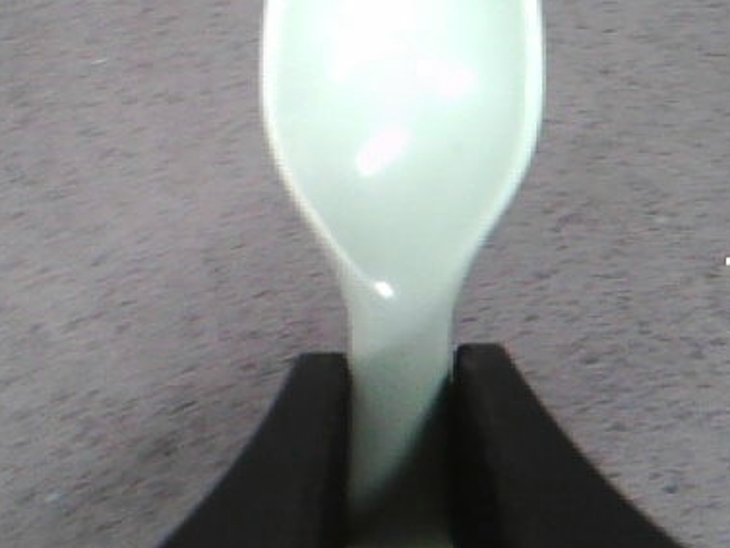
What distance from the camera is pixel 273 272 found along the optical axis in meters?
0.406

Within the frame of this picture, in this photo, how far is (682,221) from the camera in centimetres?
41.9

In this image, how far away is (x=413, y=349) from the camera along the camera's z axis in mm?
115

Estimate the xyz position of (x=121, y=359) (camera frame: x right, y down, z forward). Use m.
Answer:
(-0.096, 0.033, 0.389)

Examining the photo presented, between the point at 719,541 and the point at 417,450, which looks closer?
the point at 417,450

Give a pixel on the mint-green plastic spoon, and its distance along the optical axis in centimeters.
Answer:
[401,62], 12.9 centimeters

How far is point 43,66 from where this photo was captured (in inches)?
17.24

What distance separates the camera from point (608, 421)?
389 mm

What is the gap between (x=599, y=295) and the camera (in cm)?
40.5

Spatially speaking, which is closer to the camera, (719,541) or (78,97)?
(719,541)

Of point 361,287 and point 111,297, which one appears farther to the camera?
point 111,297

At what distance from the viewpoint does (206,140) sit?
427 mm

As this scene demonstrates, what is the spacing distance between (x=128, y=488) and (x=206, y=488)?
0.093ft

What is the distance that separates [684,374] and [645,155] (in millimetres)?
100

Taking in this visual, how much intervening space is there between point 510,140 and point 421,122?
13mm

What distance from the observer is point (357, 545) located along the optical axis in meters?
0.128

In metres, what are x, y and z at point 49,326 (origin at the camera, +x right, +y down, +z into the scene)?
(-0.126, 0.020, 0.393)

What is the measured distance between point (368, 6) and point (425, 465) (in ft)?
0.200
